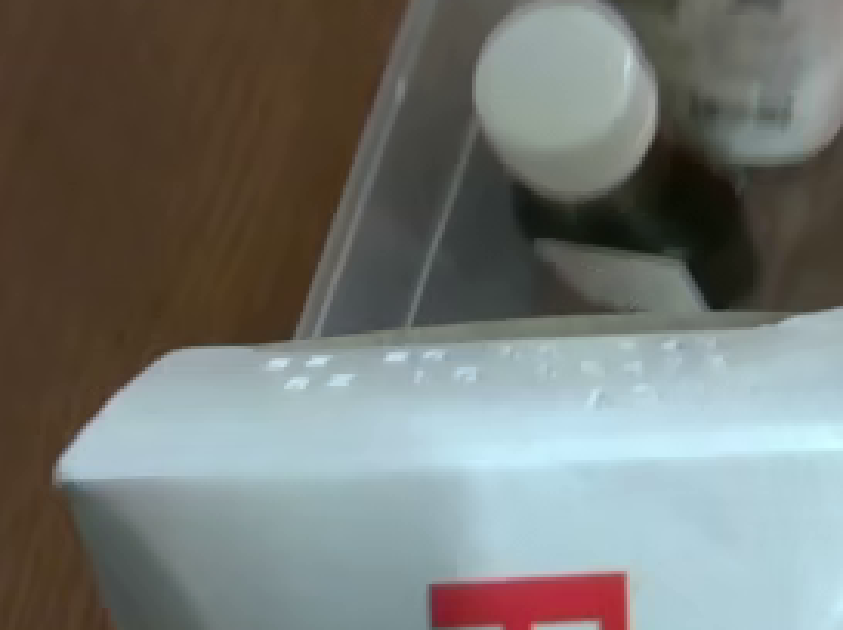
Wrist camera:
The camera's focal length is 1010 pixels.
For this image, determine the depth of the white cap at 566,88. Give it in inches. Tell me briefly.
Somewhere near 6.7 inches.
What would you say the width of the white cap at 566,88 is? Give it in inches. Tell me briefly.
The white cap at 566,88: about 1.2 inches.
